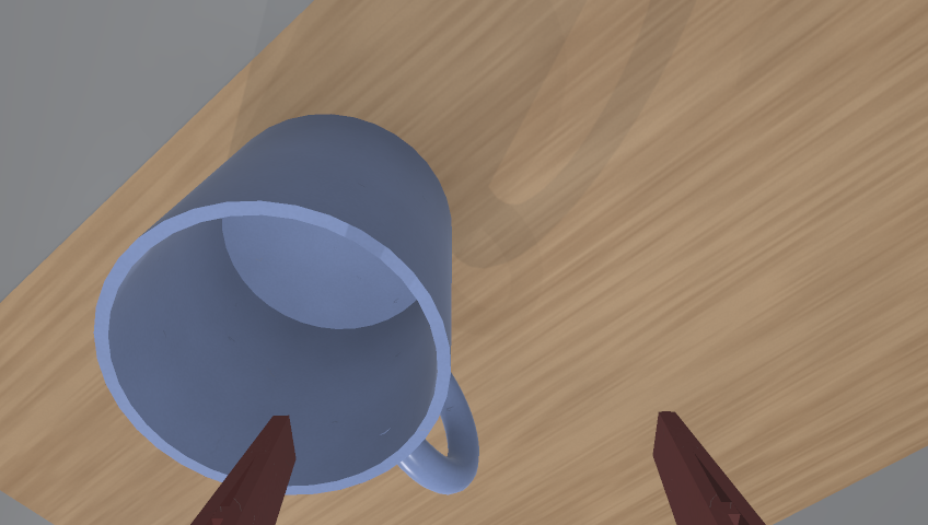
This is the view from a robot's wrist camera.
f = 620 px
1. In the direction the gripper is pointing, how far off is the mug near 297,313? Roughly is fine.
around 3 inches
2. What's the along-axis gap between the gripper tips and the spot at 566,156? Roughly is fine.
around 4 inches
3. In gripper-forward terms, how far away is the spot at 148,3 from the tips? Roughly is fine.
around 3 inches
